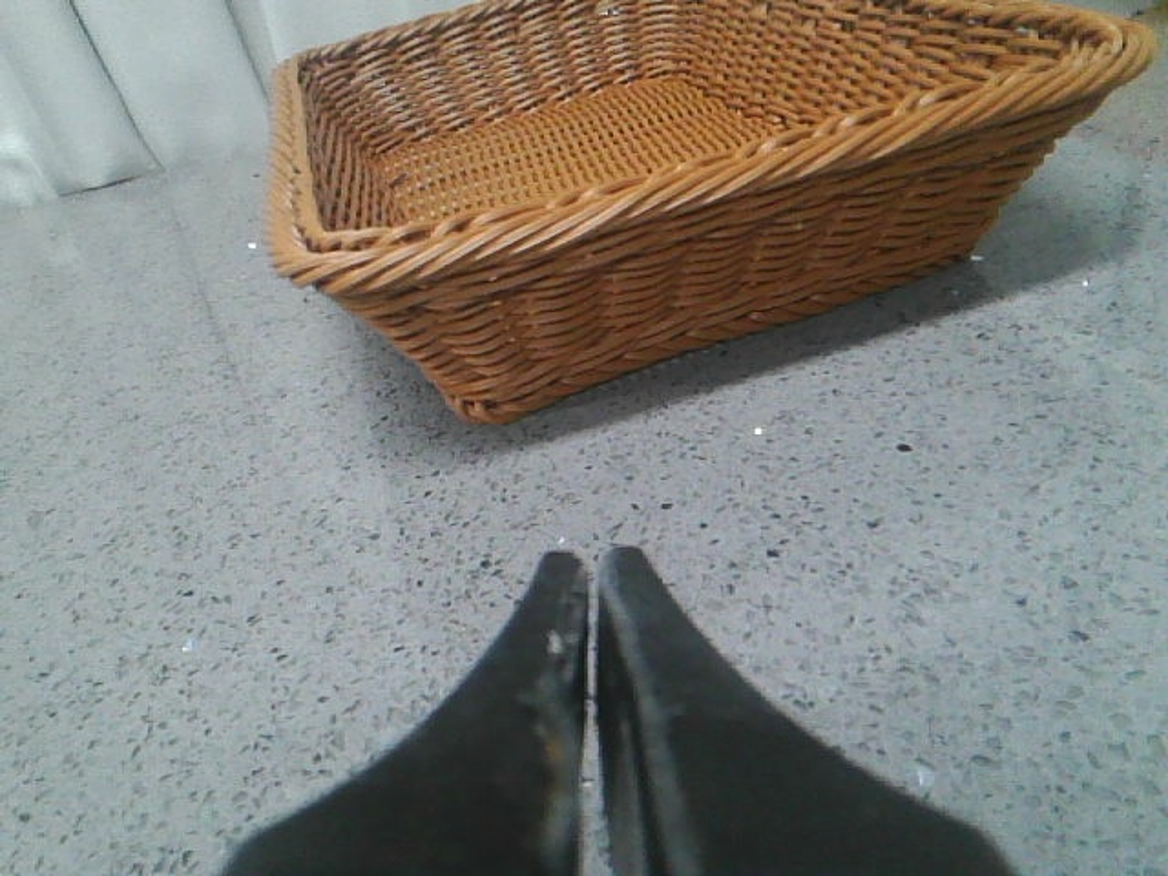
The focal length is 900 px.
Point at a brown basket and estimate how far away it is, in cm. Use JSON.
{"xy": [573, 172], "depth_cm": 40.0}
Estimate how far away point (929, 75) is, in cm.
31.5
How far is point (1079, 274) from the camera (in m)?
0.268
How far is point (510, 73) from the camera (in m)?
0.485
